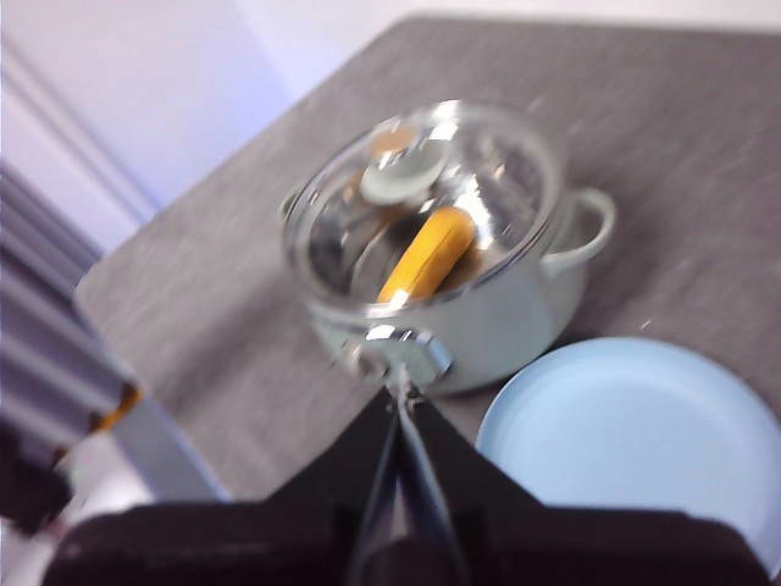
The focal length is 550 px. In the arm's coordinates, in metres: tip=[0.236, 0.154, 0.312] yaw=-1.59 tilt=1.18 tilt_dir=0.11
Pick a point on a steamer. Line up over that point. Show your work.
Steamer: pixel (452, 263)
Spot straight below the gripper: below the picture
Offset right in the picture ≈ -0.017 m
Offset up in the picture ≈ 0.295 m
Picture right, in the arm's axes = (cos(yaw), sin(yaw)) = (cos(-1.59), sin(-1.59)) = (-0.019, -1.000)
Picture up, in the arm's axes = (-sin(yaw), cos(yaw)) = (1.000, -0.019)
Move = offset right × picture right + offset up × picture up = -0.017 × (-0.019, -1.000) + 0.295 × (1.000, -0.019) = (0.295, 0.011) m
New position = tip + move = (0.236, 0.154) + (0.295, 0.011) = (0.531, 0.165) m
Length of the move = √(0.295² + 0.011²) = 0.295 m
Lined up before the move (within 0.02 m)? 0.295 ≥ 0.02, so no
